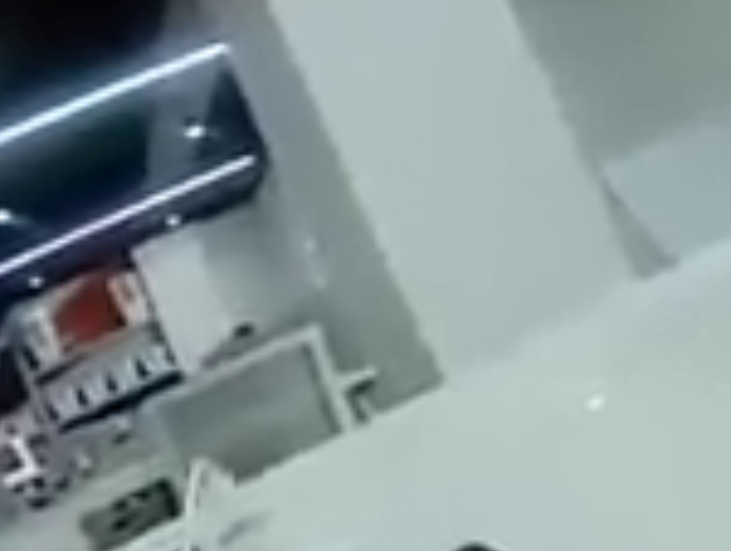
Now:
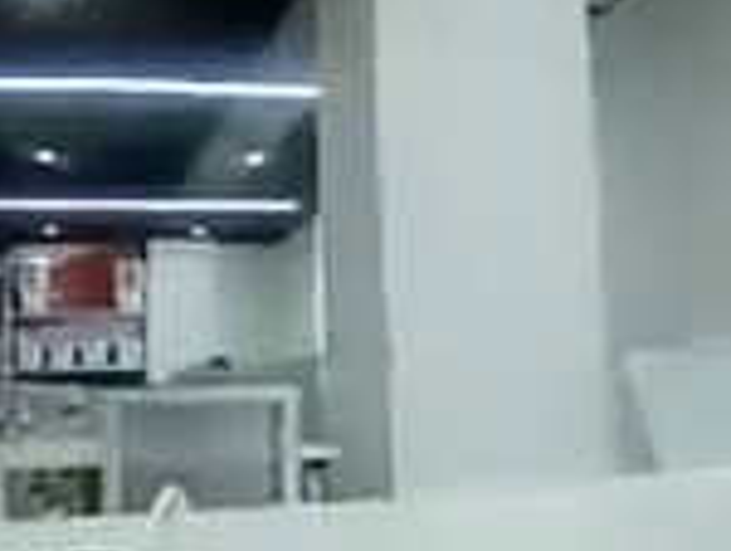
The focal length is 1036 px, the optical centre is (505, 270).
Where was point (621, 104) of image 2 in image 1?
out of view
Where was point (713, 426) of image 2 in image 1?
[707, 204]
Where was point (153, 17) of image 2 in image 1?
[44, 44]
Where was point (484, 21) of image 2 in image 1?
out of view
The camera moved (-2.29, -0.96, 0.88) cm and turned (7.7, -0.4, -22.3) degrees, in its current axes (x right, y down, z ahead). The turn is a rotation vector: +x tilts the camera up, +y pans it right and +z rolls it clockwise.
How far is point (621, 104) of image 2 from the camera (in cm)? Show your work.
Same point in image 1: out of view, so can't triangulate
Depth ≈ 398.5 cm
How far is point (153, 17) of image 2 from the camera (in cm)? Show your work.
Same point in image 1: (44, 44)
Lens distortion: too large to triangulate
Depth ≈ 412.2 cm
